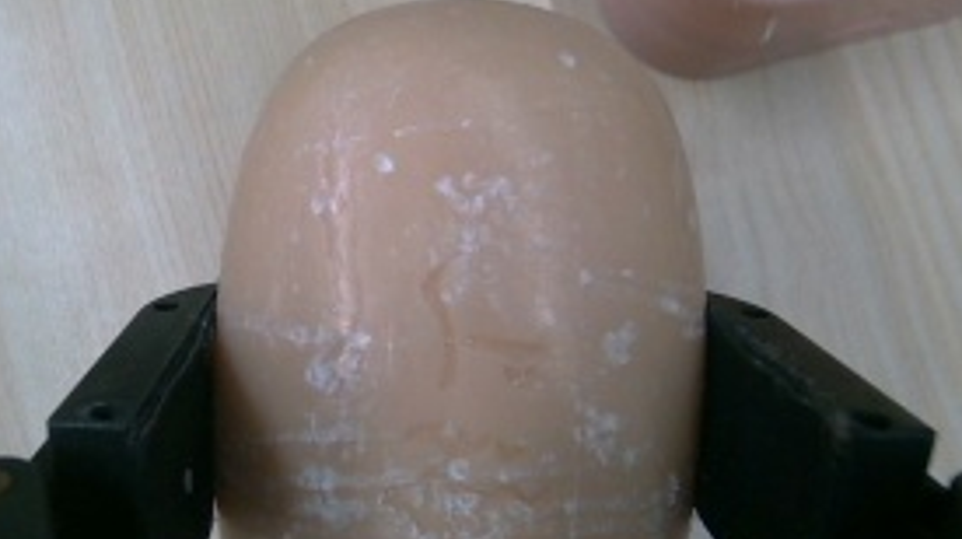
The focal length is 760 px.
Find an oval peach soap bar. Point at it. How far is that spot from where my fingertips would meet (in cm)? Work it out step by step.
Where the fingertips would meet: pixel (433, 323), depth ≈ 11.2 cm
Oval peach soap bar: pixel (460, 351), depth ≈ 6.7 cm
Forward = object depth - fingertip depth = 6.7 - 11.2 = -4.5 cm
Right of the fingertips ≈ -0.1 cm
Down from the fingertips ≈ 0.0 cm
Total distance = √(forward² + right² + down²) = √((-4.5)² + (-0.1)² + 0.0²) = 4.5 cm
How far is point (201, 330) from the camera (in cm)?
8.1
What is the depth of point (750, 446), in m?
0.078
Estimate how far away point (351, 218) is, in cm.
7.0
